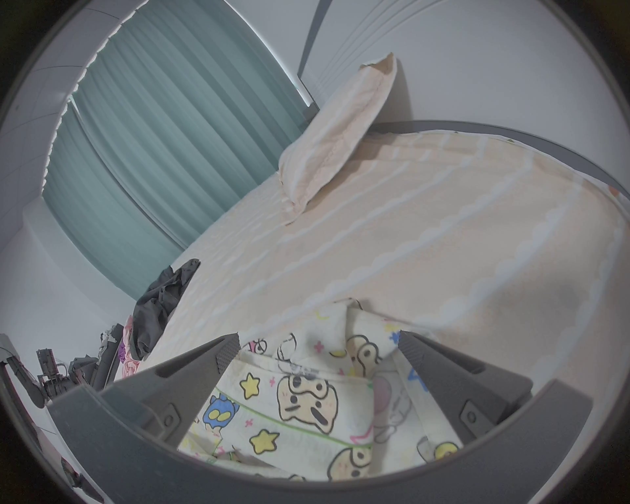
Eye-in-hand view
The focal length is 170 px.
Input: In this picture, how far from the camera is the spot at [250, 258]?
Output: roughly 34.0 centimeters
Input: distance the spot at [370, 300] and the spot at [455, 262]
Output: roughly 8.5 centimeters
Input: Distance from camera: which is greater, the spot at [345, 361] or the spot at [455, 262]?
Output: the spot at [455, 262]
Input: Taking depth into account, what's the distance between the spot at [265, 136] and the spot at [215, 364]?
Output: roughly 155.6 centimeters
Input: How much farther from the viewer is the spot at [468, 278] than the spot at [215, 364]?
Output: roughly 4.5 centimeters
